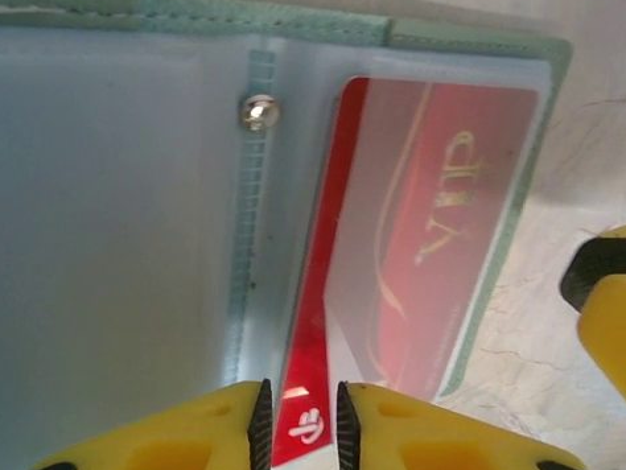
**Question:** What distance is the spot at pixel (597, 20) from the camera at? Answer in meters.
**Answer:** 0.129 meters

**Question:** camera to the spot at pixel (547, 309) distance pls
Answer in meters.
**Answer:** 0.194 meters

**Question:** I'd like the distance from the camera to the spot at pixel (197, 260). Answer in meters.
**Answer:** 0.090 meters

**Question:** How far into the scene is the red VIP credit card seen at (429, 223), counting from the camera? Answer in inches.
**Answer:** 4.3 inches

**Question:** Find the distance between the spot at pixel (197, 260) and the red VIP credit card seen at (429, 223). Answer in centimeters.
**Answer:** 4.8 centimeters

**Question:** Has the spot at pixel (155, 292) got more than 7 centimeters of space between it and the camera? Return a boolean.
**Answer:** True

